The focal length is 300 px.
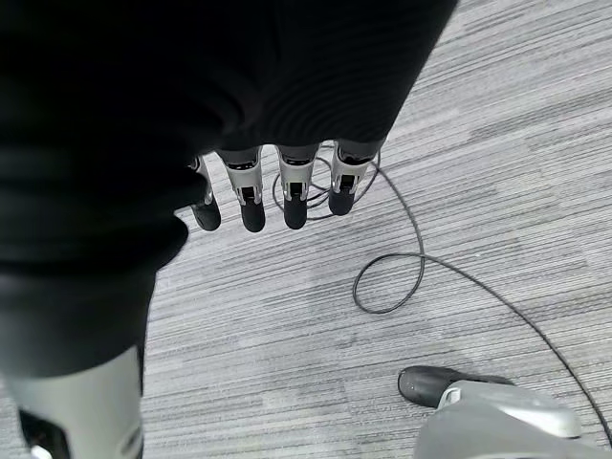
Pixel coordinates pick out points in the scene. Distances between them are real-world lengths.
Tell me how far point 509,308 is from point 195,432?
76.9cm

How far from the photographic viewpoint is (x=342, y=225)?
69.7cm

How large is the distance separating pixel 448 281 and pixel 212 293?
568 mm

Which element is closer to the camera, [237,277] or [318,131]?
[318,131]

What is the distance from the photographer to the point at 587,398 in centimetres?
49.8

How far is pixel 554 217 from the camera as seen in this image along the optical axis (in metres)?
0.571

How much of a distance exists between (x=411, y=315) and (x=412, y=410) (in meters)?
0.181

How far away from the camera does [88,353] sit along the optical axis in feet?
0.233

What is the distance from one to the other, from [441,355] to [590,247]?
33.4cm

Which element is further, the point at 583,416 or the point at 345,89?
the point at 583,416

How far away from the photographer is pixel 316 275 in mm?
700

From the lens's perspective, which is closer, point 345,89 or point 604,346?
point 345,89

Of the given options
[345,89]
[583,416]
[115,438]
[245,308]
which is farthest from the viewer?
[245,308]

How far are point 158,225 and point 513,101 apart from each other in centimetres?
81.4

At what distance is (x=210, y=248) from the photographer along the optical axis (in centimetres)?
83.8

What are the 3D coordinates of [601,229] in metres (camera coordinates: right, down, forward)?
(0.567, -0.030, 0.541)

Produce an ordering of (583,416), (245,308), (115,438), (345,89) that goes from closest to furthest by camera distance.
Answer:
(345,89)
(115,438)
(583,416)
(245,308)

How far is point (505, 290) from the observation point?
0.576 metres

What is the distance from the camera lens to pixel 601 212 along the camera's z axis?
54.5 centimetres

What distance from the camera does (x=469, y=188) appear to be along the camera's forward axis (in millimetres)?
629

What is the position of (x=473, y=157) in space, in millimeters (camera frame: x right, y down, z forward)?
(387, -186, 637)

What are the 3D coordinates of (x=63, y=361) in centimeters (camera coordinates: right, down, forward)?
(-6.7, 3.4, 8.8)

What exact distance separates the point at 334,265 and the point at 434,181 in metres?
0.286
